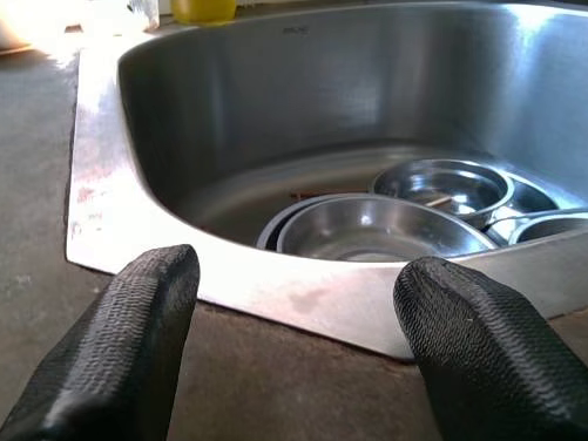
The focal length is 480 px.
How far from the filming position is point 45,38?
0.43 m

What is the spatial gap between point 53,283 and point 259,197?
0.43 m

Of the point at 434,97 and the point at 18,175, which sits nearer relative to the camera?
the point at 18,175

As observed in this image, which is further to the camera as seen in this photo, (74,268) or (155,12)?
(155,12)

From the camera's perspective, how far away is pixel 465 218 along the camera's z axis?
0.46m

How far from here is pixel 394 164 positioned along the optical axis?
1.991 ft

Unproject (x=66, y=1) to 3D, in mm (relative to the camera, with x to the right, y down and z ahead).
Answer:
(-242, -233, 496)

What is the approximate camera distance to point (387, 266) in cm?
12.8

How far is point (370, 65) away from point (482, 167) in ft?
0.58

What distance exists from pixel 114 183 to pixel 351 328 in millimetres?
117

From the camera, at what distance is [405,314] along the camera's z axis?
10.2 cm

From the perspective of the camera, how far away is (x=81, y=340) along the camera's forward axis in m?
0.07

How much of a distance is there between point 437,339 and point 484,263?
0.05m

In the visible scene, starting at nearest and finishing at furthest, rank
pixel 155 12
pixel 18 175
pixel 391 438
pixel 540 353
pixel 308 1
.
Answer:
pixel 540 353 → pixel 391 438 → pixel 18 175 → pixel 155 12 → pixel 308 1

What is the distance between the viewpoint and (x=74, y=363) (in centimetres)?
6.1

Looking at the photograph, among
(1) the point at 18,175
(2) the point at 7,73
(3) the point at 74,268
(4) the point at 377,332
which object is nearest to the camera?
(4) the point at 377,332

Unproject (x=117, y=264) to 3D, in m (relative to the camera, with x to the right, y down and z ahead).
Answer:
(-0.051, 0.013, 0.136)

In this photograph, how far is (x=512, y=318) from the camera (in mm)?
71

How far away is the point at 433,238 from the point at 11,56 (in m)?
0.41

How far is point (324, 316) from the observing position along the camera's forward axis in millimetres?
113

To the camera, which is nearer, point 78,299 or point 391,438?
point 391,438

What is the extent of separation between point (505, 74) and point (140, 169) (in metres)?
0.47

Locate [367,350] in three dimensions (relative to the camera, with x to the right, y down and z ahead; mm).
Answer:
(16, 28, 105)
